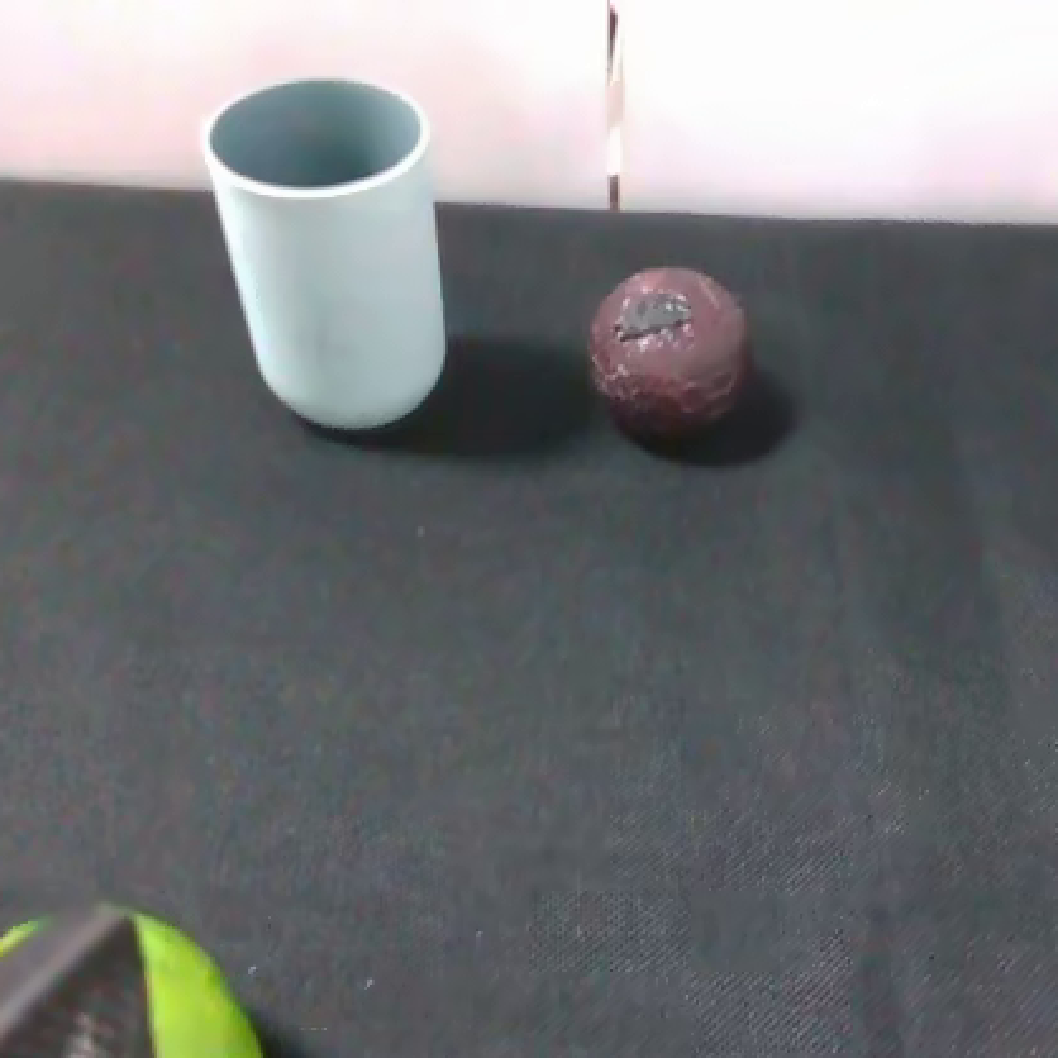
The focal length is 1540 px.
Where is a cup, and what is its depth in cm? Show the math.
Pixel: (332, 246)
Edges: (311, 79), (342, 429)
Span in the image = √((342 - 311)² + (429 - 79)²) = 351 px
Real span ≈ 11.7 cm
Depth = focal length · real span / span in the image = 1540 · 11.7 / 351 = 51.3 cm
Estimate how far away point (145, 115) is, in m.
0.651
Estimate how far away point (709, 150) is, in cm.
66.0
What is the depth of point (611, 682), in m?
0.478
